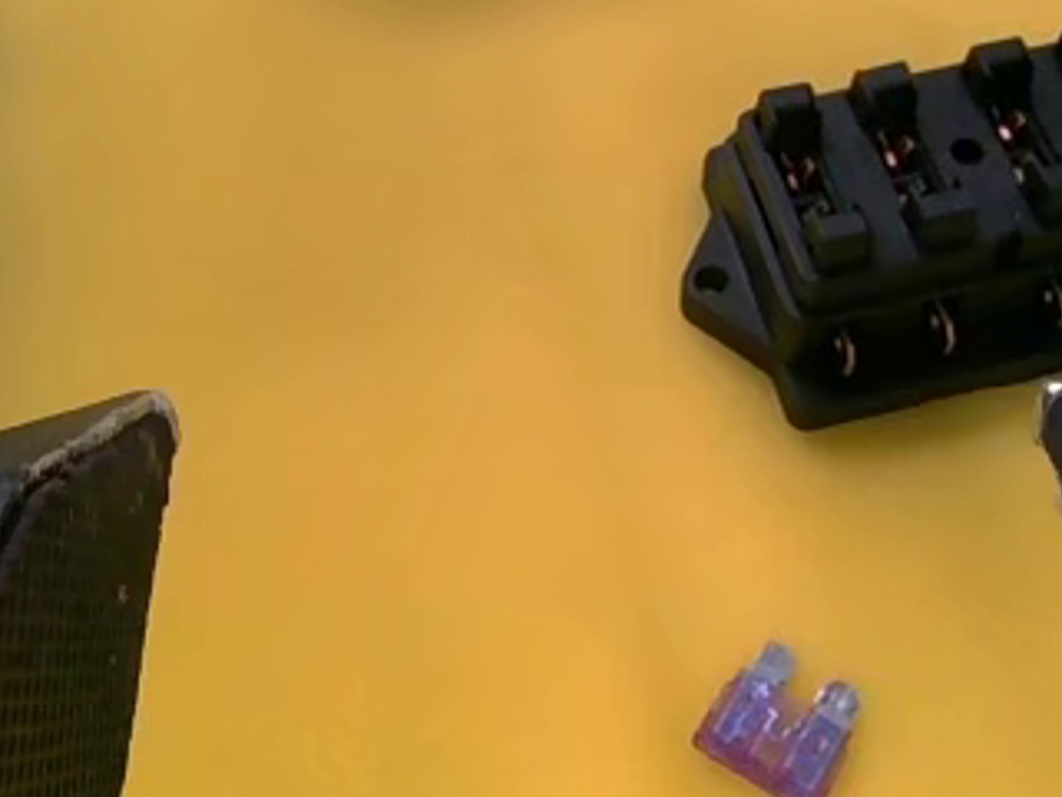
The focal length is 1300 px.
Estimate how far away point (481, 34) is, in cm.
24.6
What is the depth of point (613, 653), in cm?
18.3
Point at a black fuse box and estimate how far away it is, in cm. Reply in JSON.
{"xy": [984, 219], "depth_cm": 18.1}
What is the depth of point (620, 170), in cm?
22.7
